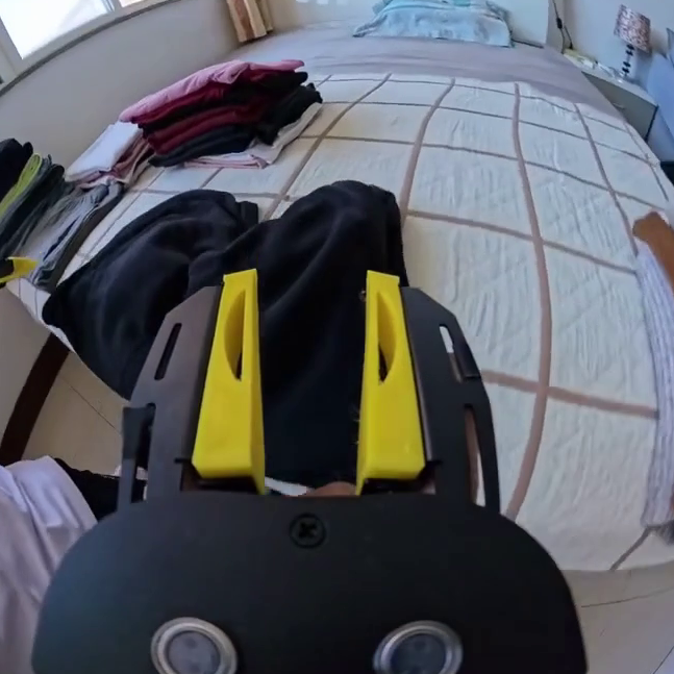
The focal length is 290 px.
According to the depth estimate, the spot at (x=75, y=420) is 1.25 meters from the camera.
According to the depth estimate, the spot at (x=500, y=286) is 0.38 meters from the camera.
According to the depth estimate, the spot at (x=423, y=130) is 0.59 meters from the camera.
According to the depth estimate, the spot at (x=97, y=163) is 0.62 meters from the camera.
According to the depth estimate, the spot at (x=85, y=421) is 1.25 meters from the camera.
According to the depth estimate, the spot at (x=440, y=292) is 0.38 meters from the camera.
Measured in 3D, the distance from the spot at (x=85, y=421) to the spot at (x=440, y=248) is 1.89 meters.
